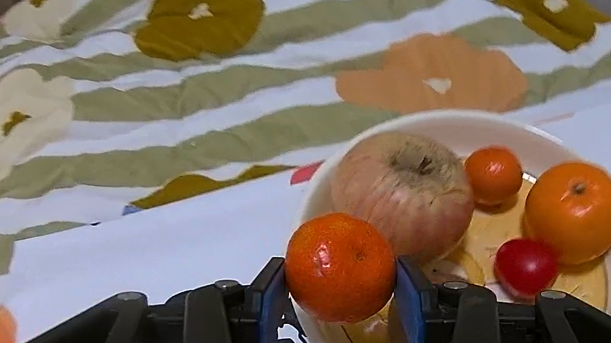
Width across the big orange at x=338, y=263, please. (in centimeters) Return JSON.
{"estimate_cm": 3.5}
